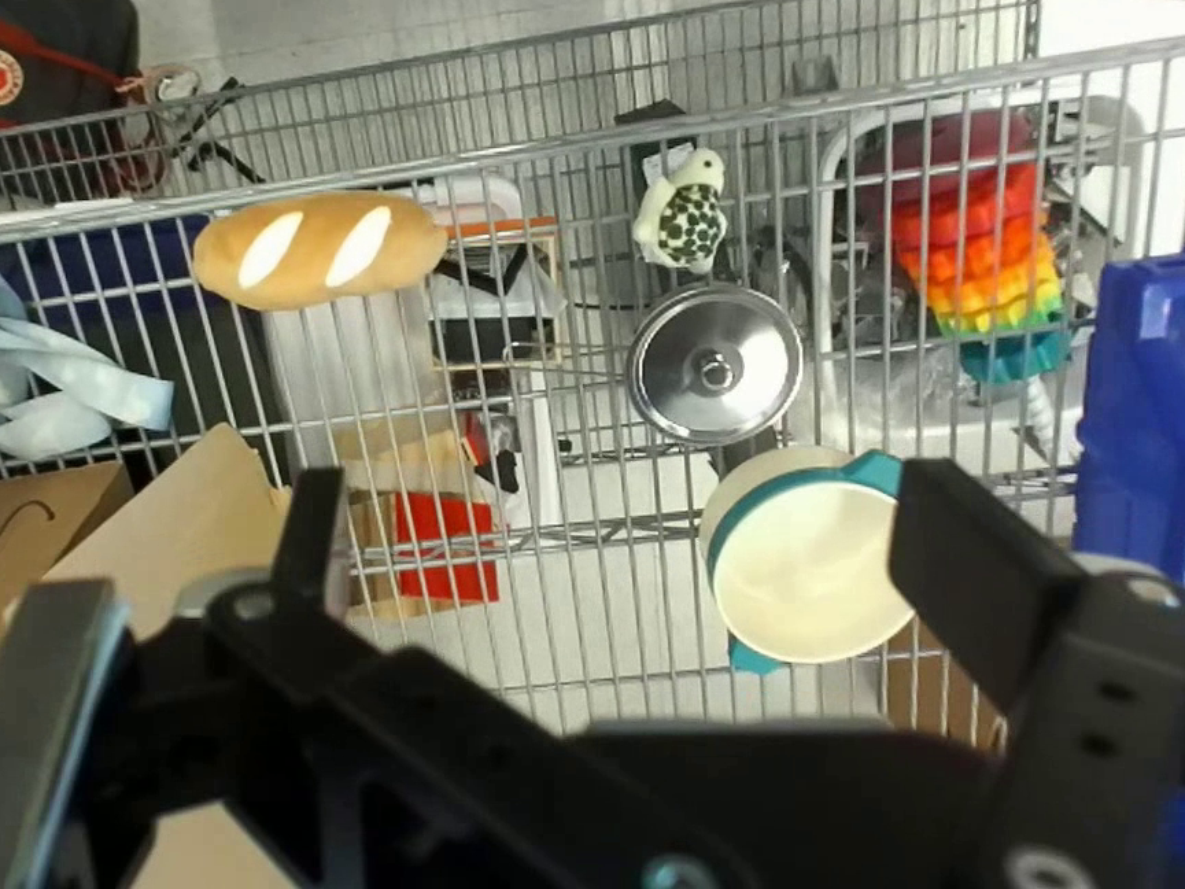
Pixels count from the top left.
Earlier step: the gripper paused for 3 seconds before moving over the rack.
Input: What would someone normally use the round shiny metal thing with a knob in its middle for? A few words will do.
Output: Covering a pot or pan
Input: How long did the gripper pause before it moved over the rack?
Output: It paused for 3 seconds.
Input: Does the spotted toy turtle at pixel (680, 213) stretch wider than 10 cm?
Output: No.
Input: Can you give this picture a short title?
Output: Gripper above a wire shelf
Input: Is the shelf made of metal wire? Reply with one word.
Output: Yes
